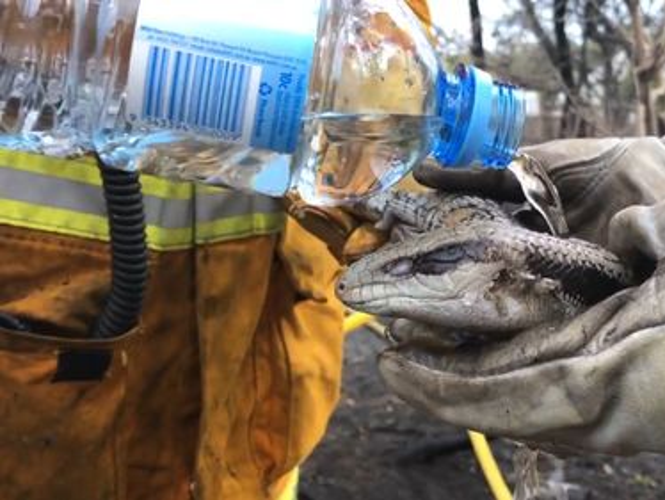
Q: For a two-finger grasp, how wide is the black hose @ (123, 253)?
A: ~0.04 m.
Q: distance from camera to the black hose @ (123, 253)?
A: ~1.65 m.
